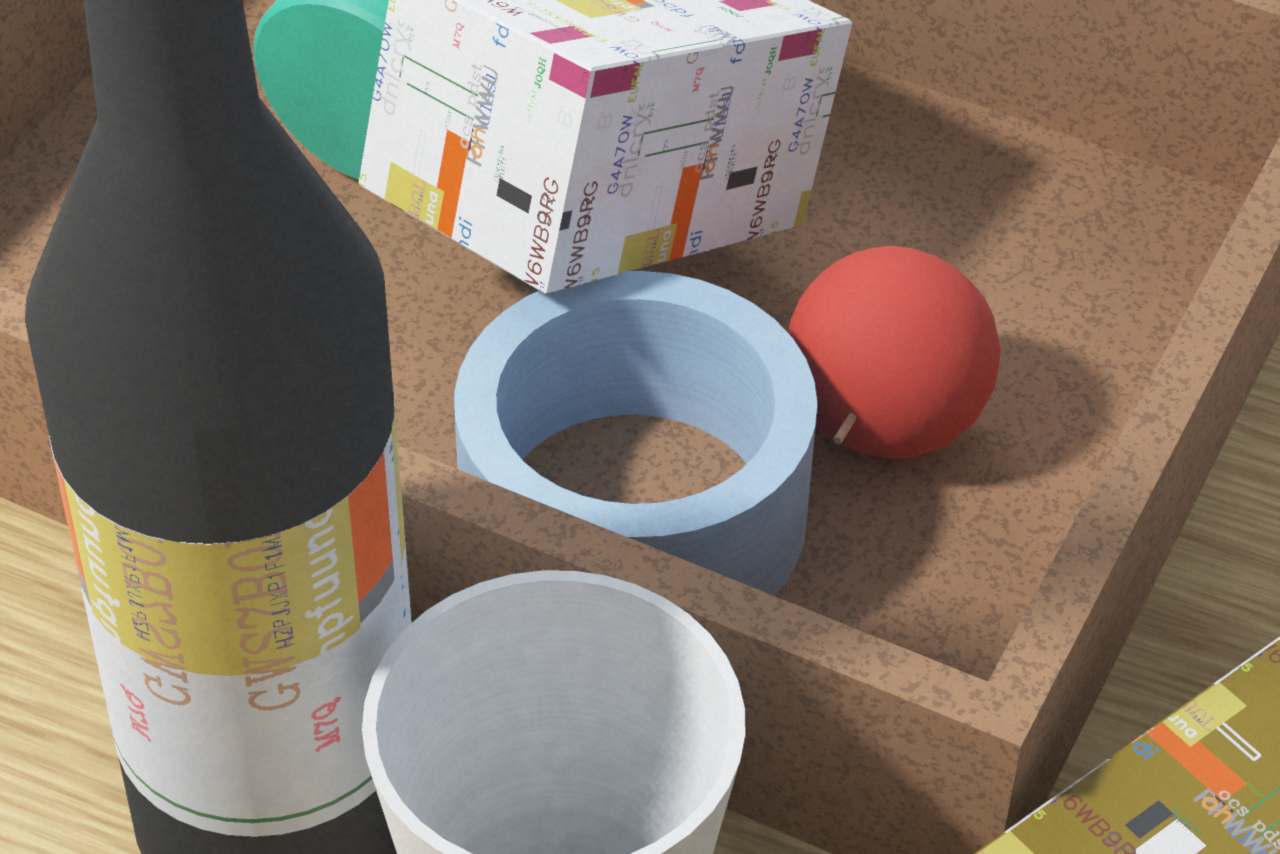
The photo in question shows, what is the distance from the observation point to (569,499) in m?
0.730

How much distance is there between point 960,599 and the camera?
2.529 feet

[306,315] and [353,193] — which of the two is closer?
[306,315]

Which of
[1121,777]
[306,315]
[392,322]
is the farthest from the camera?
[392,322]

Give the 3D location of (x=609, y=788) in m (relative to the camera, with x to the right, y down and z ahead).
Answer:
(-0.008, 0.090, 0.688)

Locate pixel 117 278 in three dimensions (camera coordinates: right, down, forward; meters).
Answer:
(-0.104, -0.030, 0.552)

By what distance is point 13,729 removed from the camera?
29.14 inches

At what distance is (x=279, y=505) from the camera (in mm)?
586

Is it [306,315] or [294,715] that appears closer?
[306,315]

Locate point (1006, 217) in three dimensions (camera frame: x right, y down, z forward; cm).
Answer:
(11.6, -6.6, 87.5)

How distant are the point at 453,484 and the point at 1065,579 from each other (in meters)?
0.155

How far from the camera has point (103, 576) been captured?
0.614 metres

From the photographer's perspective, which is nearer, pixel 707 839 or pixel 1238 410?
pixel 707 839

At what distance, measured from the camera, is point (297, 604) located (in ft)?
2.006

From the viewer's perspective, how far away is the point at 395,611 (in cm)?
64.8

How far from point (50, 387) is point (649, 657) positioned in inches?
6.27

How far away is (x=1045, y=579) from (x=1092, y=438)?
0.137 metres

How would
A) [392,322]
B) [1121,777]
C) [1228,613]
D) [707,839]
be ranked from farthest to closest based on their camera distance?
1. [392,322]
2. [1228,613]
3. [1121,777]
4. [707,839]

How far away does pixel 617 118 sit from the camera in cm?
75.3

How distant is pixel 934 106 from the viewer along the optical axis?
35.83 inches

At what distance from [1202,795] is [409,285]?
0.306 metres

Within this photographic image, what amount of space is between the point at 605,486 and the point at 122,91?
29.4 cm

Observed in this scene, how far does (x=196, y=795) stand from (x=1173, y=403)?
26.9 centimetres
